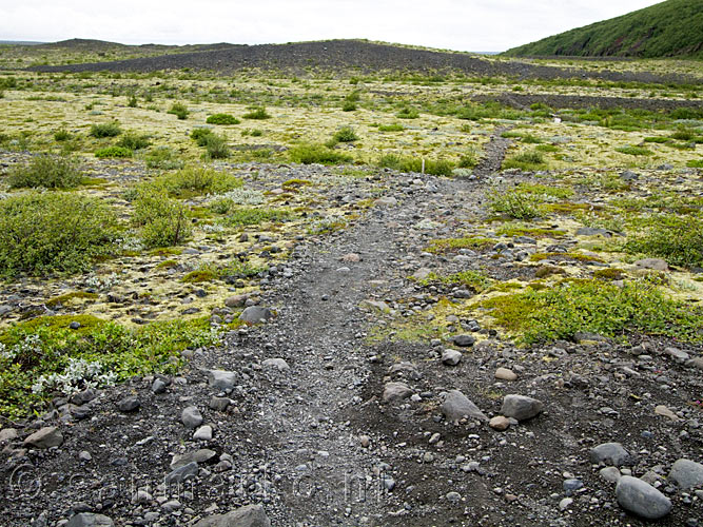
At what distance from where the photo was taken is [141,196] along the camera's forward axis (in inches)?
530

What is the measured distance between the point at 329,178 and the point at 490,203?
18.7ft

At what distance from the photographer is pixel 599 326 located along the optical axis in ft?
21.9

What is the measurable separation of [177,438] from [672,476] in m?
4.47

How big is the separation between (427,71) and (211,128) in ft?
171

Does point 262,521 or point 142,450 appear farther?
point 142,450

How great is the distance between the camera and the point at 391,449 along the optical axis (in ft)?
16.2

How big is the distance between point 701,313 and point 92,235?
1069cm

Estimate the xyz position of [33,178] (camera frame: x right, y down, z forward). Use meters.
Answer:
(-10.22, -2.72, 15.78)

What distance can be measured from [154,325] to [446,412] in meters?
4.22

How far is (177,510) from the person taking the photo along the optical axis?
4.10 m

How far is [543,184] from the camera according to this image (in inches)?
661

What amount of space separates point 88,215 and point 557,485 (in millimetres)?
10264

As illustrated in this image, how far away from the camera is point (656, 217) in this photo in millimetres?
12405

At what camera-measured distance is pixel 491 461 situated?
15.3 feet

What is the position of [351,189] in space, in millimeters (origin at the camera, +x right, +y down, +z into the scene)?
(-4, -2366, 15822)

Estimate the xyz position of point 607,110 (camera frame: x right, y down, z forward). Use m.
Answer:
(18.17, -10.89, 35.58)

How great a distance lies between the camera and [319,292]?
8.51m

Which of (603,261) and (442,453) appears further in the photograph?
(603,261)

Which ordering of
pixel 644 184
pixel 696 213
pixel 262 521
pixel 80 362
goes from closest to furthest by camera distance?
pixel 262 521 < pixel 80 362 < pixel 696 213 < pixel 644 184

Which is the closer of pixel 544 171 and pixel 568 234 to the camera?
pixel 568 234

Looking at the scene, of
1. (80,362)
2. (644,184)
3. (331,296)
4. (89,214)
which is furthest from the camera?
(644,184)

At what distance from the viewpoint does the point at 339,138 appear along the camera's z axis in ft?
78.1
